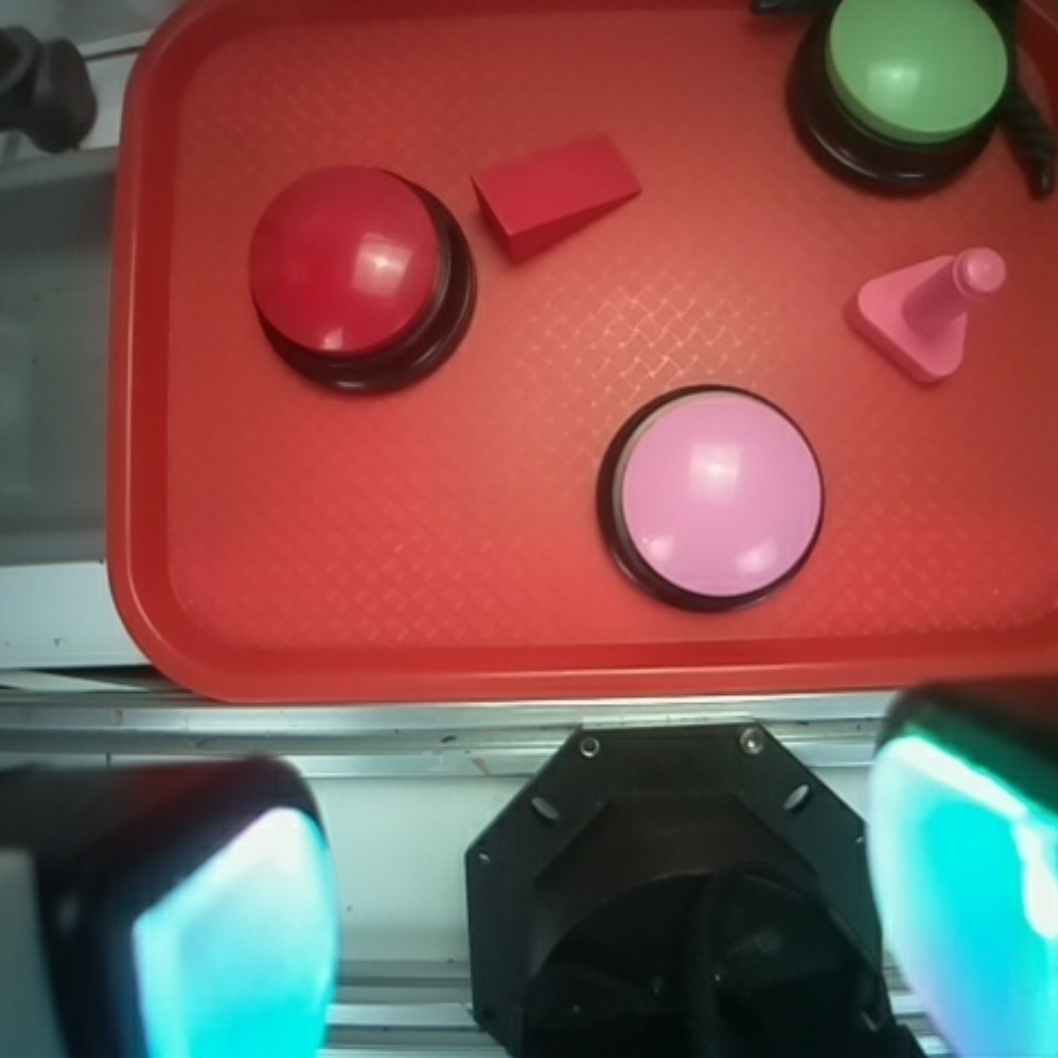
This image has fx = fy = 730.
Q: What width must the gripper clear to close on the red wedge block at pixel <553, 195>? (in cm)
A: roughly 3.3 cm
Q: how far away is the red tray at pixel <383, 597> from the camera in this shot
(in cm)
A: roughly 28.1 cm
Q: How far is the pink button at pixel <716, 495> from me, looking through this camera? (in cm)
A: roughly 25.1 cm
Q: How far into the scene is the red wedge block at pixel <553, 195>, counting from the camera? (in cm)
A: roughly 27.7 cm
